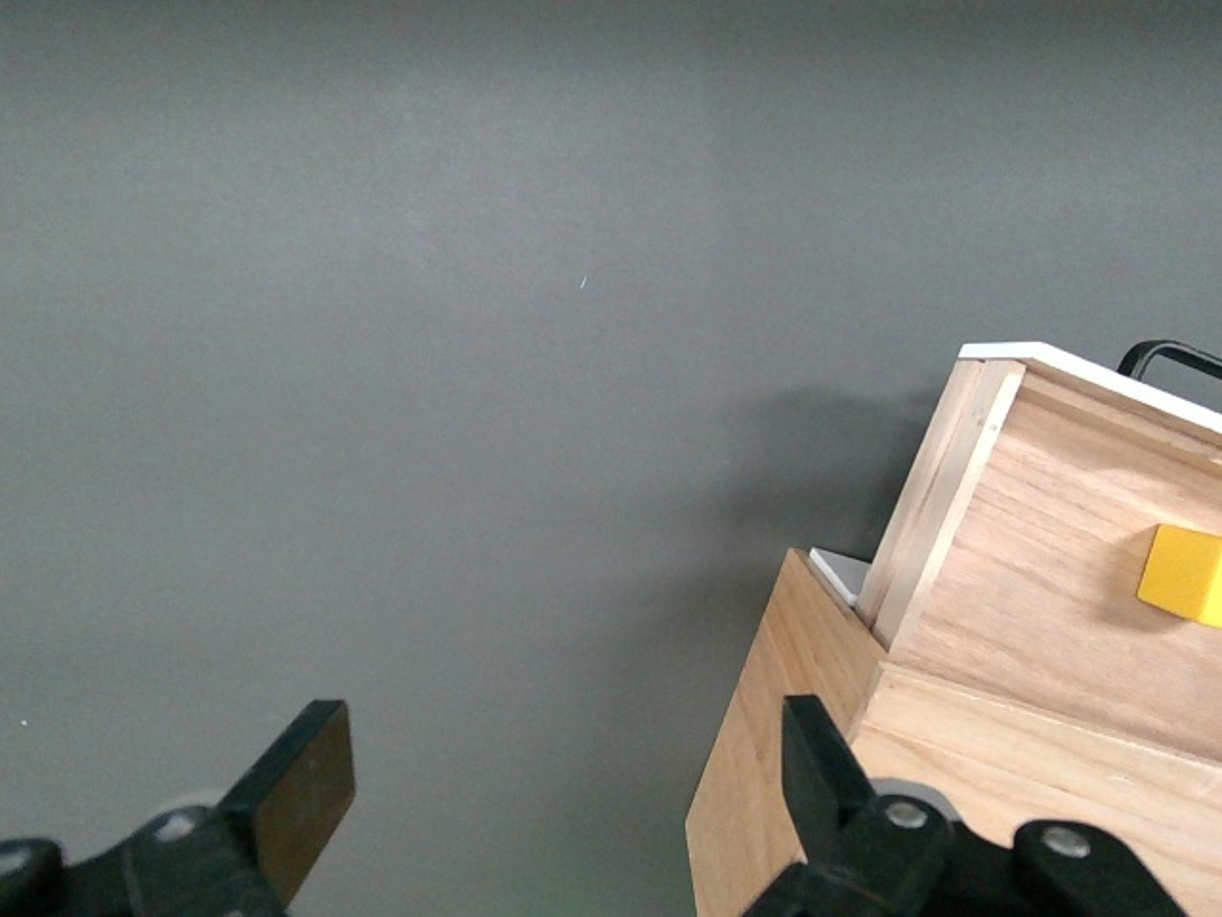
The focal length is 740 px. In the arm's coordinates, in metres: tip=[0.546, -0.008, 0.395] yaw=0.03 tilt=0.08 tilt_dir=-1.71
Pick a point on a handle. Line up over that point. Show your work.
Handle: pixel (1135, 363)
Where the gripper would land: (610, 459)
Offset right in the picture ≈ 0.300 m
Offset up in the picture ≈ 0.070 m
Picture right, in the arm's axes = (cos(yaw), sin(yaw)) = (cos(0.03), sin(0.03)) = (1.000, 0.030)
Picture up, in the arm's axes = (-sin(yaw), cos(yaw)) = (-0.030, 1.000)
Move = offset right × picture right + offset up × picture up = 0.300 × (1.000, 0.030) + 0.070 × (-0.030, 1.000) = (0.298, 0.079) m
Target = tip + move = (0.546, -0.008) + (0.298, 0.079) = (0.844, 0.071) m
Distance to move = √(0.298² + 0.079²) = 0.308 m
Lined up before the move (within 0.02 m)? 0.308 ≥ 0.02, so no
